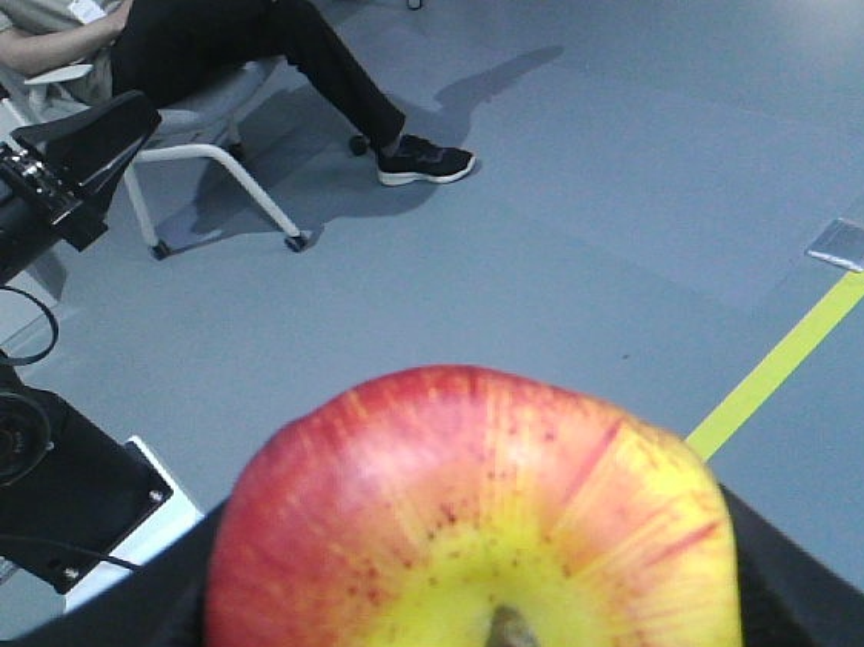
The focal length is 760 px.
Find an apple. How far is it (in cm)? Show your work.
Position in the image: (466, 550)
Endpoints: (214, 550), (734, 550)
Size in pixels = 734 - 214 = 520 px
Actual size ≈ 6.3 cm
Distance from the camera = focal length × actual size / size in pixels = 760 × 6.3 / 520 = 9.2 cm
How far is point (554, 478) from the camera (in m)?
0.093
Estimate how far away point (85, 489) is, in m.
0.502
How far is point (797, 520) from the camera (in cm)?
117.3
